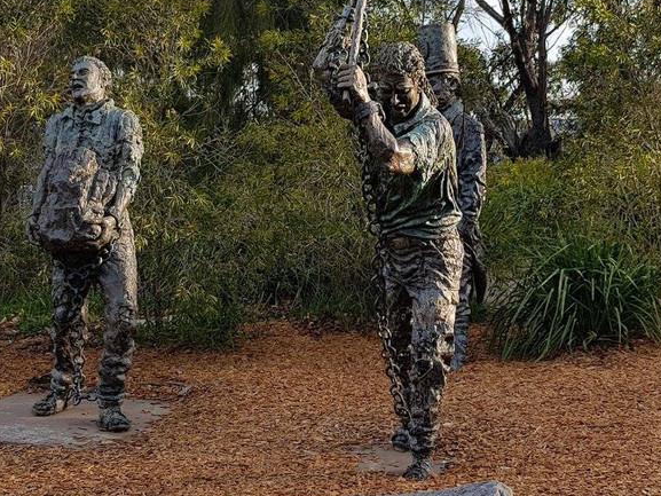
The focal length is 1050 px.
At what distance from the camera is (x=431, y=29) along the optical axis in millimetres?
7527

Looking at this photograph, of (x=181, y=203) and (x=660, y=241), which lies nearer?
(x=181, y=203)

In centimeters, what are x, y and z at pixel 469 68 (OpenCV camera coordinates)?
(211, -273, 1578)

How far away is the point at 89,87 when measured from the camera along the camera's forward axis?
6.70 meters

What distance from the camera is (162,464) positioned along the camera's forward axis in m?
5.96

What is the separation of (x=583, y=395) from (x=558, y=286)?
6.76 feet

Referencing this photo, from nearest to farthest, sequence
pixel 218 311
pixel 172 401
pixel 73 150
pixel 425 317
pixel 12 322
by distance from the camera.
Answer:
pixel 425 317
pixel 73 150
pixel 172 401
pixel 218 311
pixel 12 322

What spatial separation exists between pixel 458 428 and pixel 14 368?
14.1ft

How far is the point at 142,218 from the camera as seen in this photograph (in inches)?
348

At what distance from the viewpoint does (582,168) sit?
1088cm

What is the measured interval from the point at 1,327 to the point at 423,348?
7784 millimetres

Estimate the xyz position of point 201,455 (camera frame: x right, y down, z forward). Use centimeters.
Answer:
(-74, 120, 619)

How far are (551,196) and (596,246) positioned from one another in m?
1.44

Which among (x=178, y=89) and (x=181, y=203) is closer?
(x=181, y=203)

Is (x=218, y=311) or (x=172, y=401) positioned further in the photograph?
(x=218, y=311)

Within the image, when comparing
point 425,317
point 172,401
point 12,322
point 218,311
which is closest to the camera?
point 425,317

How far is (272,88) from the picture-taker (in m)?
12.8

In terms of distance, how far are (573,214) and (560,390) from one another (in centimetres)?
364

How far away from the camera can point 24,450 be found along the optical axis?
6281 mm

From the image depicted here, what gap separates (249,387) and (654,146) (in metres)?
5.28

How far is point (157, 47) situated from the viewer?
9151 millimetres

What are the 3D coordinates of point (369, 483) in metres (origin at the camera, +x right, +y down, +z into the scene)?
(0.20, 1.18, 5.30)

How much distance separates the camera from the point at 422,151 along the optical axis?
15.8ft
